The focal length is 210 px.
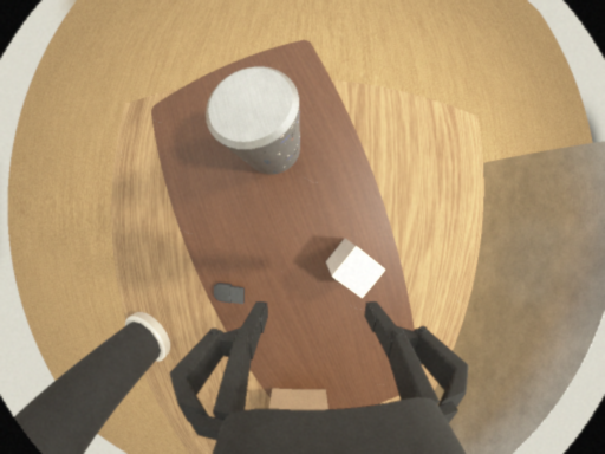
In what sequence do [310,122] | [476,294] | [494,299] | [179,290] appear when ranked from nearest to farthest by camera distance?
[310,122] → [179,290] → [494,299] → [476,294]

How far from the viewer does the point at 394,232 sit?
0.254 metres

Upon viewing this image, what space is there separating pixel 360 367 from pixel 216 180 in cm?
33.7

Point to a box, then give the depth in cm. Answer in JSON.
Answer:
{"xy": [298, 399], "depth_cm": 25.5}

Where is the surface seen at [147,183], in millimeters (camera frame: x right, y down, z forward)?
(-221, -61, 246)

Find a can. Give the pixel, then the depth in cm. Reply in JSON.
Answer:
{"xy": [257, 118], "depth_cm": 12.3}

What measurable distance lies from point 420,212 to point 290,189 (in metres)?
0.170

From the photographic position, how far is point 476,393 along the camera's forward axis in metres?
0.363

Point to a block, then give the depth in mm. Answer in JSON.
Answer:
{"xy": [353, 267], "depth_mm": 202}

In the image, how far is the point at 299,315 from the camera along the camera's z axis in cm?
26.3

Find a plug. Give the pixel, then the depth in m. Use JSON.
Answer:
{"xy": [228, 293], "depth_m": 0.250}

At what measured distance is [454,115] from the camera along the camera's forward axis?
237 mm

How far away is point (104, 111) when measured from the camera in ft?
2.751

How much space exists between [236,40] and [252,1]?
397mm

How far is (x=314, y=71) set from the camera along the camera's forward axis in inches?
9.17

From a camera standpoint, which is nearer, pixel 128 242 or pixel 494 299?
pixel 128 242

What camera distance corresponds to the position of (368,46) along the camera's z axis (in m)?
0.824

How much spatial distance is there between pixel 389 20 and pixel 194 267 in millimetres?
1566

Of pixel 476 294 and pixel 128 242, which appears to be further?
pixel 476 294

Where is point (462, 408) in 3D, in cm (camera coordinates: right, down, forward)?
(54.0, 61.1, 38.9)

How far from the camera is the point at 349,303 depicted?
0.262 meters
